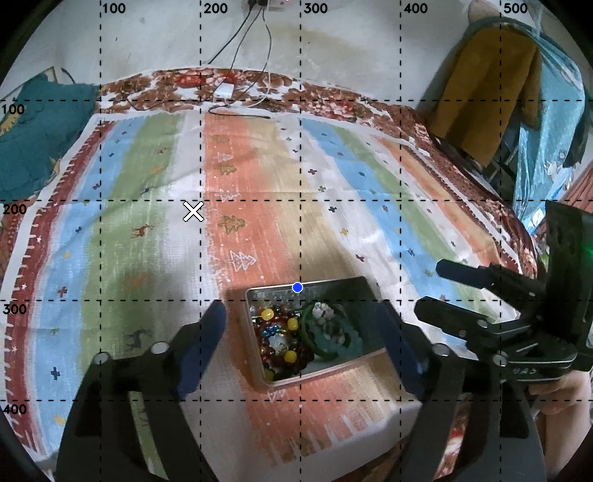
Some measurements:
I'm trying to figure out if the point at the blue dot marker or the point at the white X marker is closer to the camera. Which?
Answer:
The point at the blue dot marker.
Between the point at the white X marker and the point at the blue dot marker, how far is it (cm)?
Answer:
21.5 cm.
